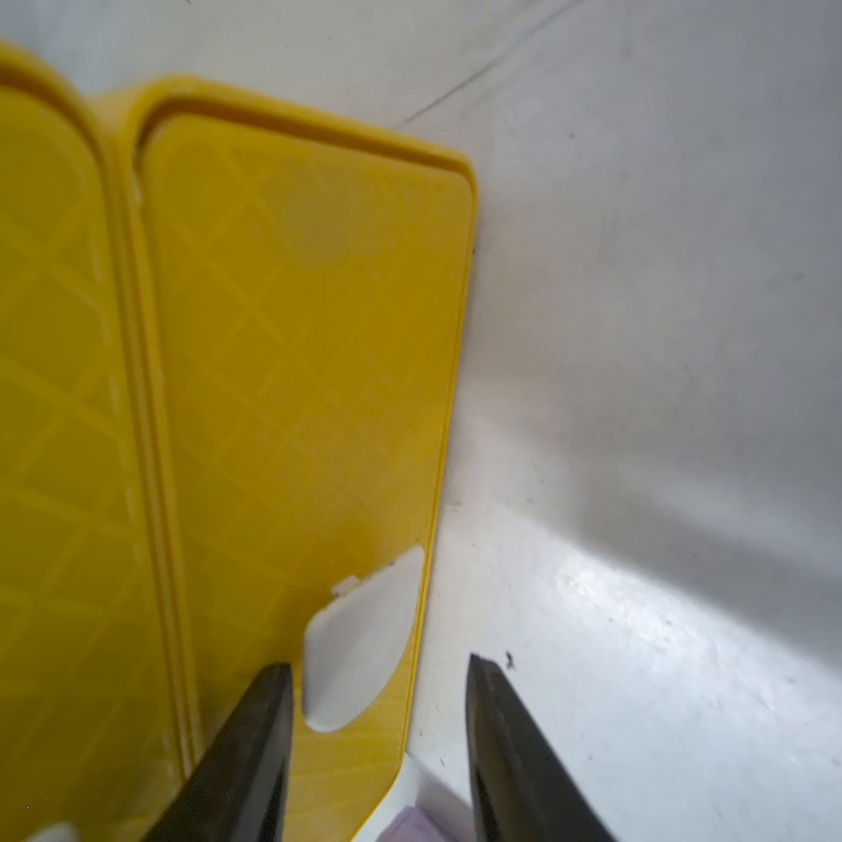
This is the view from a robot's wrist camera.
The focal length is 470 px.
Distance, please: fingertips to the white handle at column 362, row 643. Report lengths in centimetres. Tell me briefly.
The distance from the fingertips to the white handle at column 362, row 643 is 1.7 centimetres.
